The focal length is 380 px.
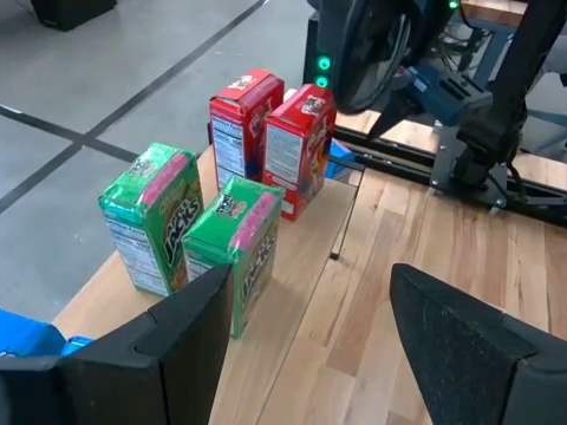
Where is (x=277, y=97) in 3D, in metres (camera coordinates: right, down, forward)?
(-0.007, -0.117, 0.390)

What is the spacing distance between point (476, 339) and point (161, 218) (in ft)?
0.820

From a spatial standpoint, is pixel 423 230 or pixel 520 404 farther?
pixel 423 230

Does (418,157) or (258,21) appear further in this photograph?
(258,21)

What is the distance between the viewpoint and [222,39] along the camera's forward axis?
2971 millimetres

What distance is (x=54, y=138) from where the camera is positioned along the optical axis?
2.043 m

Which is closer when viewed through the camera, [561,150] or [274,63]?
[561,150]

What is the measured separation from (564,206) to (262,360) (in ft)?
1.890

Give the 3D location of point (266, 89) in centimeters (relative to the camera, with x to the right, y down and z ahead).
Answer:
(-1.7, -12.0, 37.2)

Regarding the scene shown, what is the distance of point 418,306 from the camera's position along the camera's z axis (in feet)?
0.290

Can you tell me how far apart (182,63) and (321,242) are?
2.627 metres

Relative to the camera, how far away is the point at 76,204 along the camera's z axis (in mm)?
1736

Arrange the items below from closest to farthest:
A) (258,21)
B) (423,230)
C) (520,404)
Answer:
(520,404) < (423,230) < (258,21)

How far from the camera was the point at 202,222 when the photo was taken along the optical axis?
9.99 inches

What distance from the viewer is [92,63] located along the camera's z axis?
2.613 meters

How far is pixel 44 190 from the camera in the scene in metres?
1.784

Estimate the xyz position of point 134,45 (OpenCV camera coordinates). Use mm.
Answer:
(-1107, -1239, 2825)

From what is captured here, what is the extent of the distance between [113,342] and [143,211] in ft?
0.698

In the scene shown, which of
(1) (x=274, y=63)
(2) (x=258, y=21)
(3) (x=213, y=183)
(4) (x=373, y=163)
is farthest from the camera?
(2) (x=258, y=21)

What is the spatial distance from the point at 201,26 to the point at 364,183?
2.933 meters

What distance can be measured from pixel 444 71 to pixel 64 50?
3.111 m

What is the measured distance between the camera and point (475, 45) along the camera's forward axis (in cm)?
235.8

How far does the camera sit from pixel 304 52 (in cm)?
287.4
